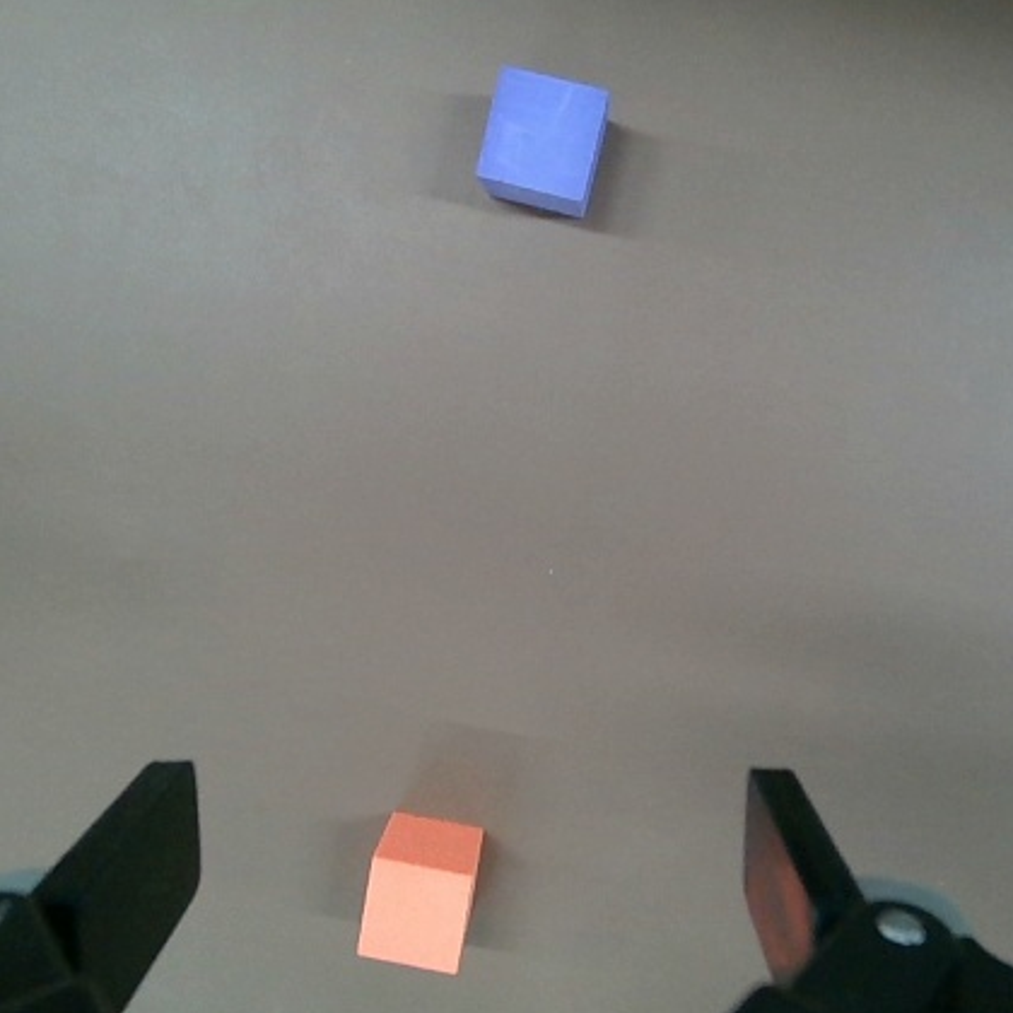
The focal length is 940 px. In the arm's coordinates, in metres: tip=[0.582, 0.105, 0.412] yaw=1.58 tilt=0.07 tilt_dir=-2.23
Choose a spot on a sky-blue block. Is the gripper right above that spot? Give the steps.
Sky-blue block: pixel (543, 138)
Where the gripper would land: (556, 494)
Gap right in the picture ≈ -0.001 m
Gap up in the picture ≈ 0.198 m
Picture right, in the arm's axes = (cos(yaw), sin(yaw)) = (cos(1.58), sin(1.58)) = (-0.009, 1.000)
Picture up, in the arm's axes = (-sin(yaw), cos(yaw)) = (-1.000, -0.009)
Move = gap right × picture right + gap up × picture up = -0.001 × (-0.009, 1.000) + 0.198 × (-1.000, -0.009) = (-0.198, -0.003) m
Goal = tip + move = (0.582, 0.105) + (-0.198, -0.003) = (0.384, 0.102) m
Length of the move = √((-0.198)² + (-0.003)²) = 0.198 m
Lined up (within 0.02 m)? 0.198 ≥ 0.02, so no
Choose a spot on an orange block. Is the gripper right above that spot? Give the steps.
Orange block: pixel (425, 862)
Where the gripper would land: (556, 494)
Gap right in the picture ≈ -0.079 m
Gap up in the picture ≈ -0.214 m
Picture right, in the arm's axes = (cos(yaw), sin(yaw)) = (cos(1.58), sin(1.58)) = (-0.009, 1.000)
Picture up, in the arm's axes = (-sin(yaw), cos(yaw)) = (-1.000, -0.009)
Move = gap right × picture right + gap up × picture up = -0.079 × (-0.009, 1.000) + (-0.214) × (-1.000, -0.009) = (0.215, -0.077) m
Goal = tip + move = (0.582, 0.105) + (0.215, -0.077) = (0.797, 0.028) m
Length of the move = √(0.215² + (-0.077)²) = 0.228 m
Lined up (within 0.02 m)? 0.228 ≥ 0.02, so no
